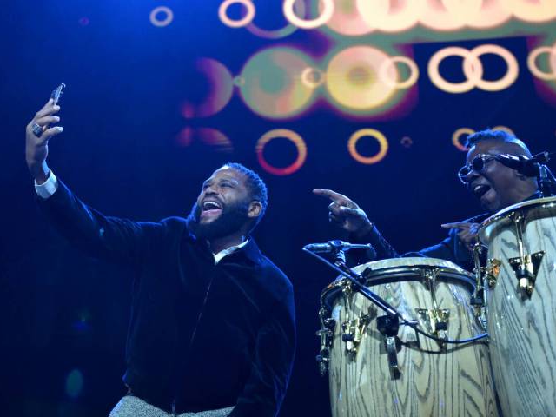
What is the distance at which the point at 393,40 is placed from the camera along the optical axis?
4.54m

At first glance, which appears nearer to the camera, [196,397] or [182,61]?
[196,397]

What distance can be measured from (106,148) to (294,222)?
1.38 meters

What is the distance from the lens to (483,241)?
2.46 metres

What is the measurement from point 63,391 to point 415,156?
269cm

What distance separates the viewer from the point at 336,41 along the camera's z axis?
457cm

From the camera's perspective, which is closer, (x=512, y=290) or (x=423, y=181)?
(x=512, y=290)

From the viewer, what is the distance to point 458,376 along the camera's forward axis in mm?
2420

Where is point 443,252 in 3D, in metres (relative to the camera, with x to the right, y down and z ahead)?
(0.94, 0.25, 3.74)

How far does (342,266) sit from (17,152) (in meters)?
2.71

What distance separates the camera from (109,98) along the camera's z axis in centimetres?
456

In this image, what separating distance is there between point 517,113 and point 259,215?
188cm

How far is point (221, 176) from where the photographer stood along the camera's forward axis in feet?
13.4

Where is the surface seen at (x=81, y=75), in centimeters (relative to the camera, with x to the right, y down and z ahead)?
(-137, -93, 457)

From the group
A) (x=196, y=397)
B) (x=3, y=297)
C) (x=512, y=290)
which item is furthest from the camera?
(x=3, y=297)

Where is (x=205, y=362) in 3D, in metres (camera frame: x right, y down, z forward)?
(-0.36, 0.76, 3.26)

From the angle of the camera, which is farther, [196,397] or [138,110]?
[138,110]

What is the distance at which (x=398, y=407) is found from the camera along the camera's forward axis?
2.39m

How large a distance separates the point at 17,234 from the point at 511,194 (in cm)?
304

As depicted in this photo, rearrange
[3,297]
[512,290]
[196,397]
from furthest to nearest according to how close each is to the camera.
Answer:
[3,297]
[196,397]
[512,290]

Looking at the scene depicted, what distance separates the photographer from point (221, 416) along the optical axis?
3.16 metres

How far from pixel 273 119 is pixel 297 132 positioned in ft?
0.62

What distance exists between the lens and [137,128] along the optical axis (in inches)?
178
